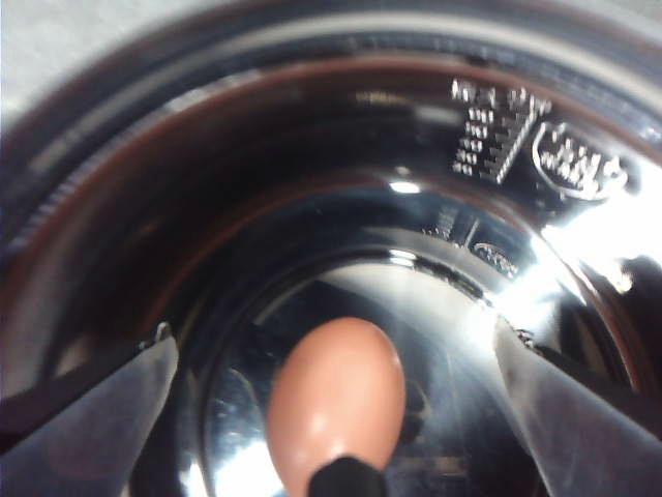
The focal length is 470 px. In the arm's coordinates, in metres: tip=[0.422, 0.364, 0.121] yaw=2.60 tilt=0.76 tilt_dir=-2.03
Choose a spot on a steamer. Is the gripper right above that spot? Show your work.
Steamer: at (446, 207)
Going straight down, the gripper lands at: (340, 342)
Gap right in the image ~ 0.037 m
Gap up in the image ~ 0.050 m
Image right, in the arm's axes = (cos(yaw), sin(yaw)) = (cos(2.60), sin(2.60)) = (-0.857, 0.516)
Image up, in the arm's axes = (-sin(yaw), cos(yaw)) = (-0.516, -0.857)
Move = gap right * image right + gap up * image up = 0.037 * (-0.857, 0.516) + 0.050 * (-0.516, -0.857) = (-0.058, -0.024) m
Goal = tip + move = (0.422, 0.364) + (-0.058, -0.024) = (0.364, 0.340) m
Distance to move = sqrt((-0.058)**2 + (-0.024)**2) = 0.063 m
Lined up (within 0.02 m)? 0.063 >= 0.02, so no
